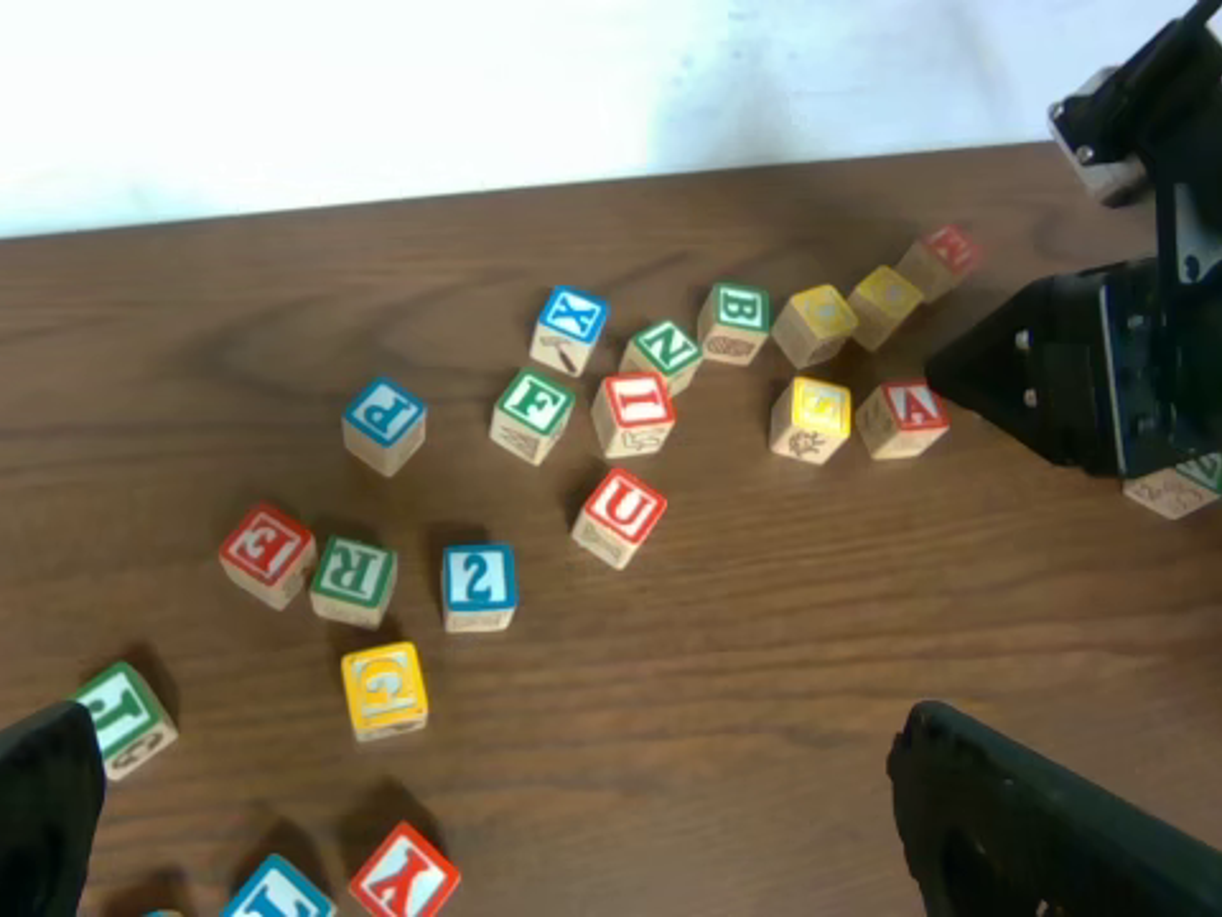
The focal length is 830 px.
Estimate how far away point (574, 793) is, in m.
0.346
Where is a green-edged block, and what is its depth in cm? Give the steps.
Pixel: (357, 564)
Edges: (322, 561), (387, 583)
Size in the image = √((387 - 322)² + (583 - 561)²) = 69 px
True size ≈ 2.9 cm
Depth = focal length · true size / size in the image = 830 · 2.9 / 69 = 34.9 cm
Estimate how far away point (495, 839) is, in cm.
33.5
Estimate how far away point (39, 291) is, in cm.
43.9
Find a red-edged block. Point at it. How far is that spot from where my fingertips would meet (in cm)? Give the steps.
Where the fingertips would meet: at (481, 751), depth ≈ 9.5 cm
Red-edged block: at (266, 556), depth ≈ 35.0 cm
Ahead = object depth - fingertip depth = 35.0 - 9.5 = 25.5 cm
Right of the fingertips ≈ -9.4 cm
Down from the fingertips ≈ 0.8 cm
Straight-line distance = √(ahead² + right² + down²) = √(25.5² + (-9.4)² + 0.8²) = 27.2 cm
